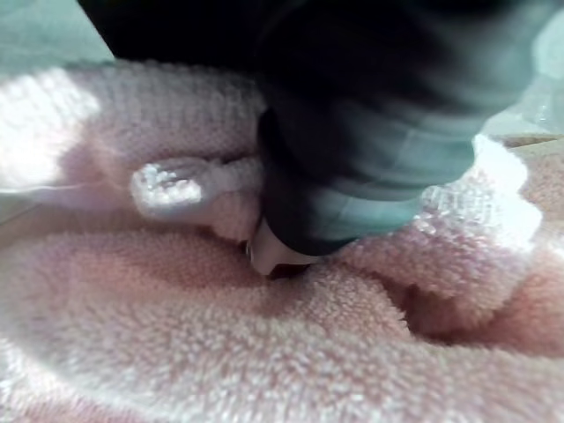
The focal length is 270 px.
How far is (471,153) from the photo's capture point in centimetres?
6.3

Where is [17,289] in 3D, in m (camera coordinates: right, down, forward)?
(-0.082, 0.021, 0.079)

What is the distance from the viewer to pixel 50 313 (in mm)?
74

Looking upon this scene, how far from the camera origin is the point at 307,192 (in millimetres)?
70

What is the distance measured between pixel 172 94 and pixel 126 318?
0.063 meters

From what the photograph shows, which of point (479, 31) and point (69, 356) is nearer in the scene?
point (479, 31)

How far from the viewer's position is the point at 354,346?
5.9cm

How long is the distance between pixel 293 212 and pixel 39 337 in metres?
0.076

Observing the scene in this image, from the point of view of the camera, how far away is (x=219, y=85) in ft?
0.254

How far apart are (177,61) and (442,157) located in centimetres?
8.7

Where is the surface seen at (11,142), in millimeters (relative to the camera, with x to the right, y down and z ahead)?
(-81, -23, 76)

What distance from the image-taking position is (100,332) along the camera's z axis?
0.067 metres

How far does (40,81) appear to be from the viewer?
0.073 metres

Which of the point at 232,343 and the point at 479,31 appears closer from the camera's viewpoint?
the point at 479,31

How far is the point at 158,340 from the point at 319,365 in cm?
3.8

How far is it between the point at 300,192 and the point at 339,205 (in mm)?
11

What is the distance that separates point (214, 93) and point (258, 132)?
0.065 feet

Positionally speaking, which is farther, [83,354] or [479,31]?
[83,354]

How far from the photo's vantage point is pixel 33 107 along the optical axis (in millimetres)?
75

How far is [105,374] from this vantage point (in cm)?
6.1

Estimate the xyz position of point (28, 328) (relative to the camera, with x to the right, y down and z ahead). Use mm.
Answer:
(-72, 30, 72)
